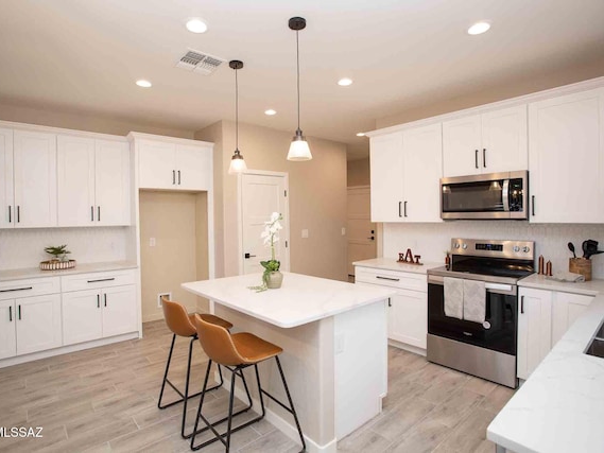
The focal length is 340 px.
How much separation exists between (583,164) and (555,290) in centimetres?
100

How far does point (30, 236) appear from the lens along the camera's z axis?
393cm

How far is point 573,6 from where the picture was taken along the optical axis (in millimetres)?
2198

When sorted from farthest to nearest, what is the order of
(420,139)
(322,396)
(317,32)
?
(420,139) → (317,32) → (322,396)

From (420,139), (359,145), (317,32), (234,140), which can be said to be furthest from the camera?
(359,145)

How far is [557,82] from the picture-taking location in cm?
318

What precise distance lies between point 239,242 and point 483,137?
306cm

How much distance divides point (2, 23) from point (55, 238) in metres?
2.60

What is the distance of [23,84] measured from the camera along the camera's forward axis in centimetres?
318

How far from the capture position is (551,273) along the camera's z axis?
3.15m

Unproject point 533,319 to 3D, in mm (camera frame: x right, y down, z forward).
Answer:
(1839, 744, 2807)

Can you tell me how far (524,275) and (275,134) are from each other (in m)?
3.54

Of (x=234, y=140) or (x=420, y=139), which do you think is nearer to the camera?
(x=420, y=139)

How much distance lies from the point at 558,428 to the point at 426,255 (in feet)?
10.6

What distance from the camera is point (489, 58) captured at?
2.90 m

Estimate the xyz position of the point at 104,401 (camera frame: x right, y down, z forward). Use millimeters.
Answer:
(-1601, 1419, 2729)

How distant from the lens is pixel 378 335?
2.50m

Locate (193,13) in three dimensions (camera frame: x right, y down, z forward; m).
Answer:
(-0.69, -1.36, 2.16)

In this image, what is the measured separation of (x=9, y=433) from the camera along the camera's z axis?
2.32 meters

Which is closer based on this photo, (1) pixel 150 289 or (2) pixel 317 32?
(2) pixel 317 32

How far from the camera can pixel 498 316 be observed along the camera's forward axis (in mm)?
2971

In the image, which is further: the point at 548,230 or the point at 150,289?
the point at 150,289

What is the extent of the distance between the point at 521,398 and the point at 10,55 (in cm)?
385
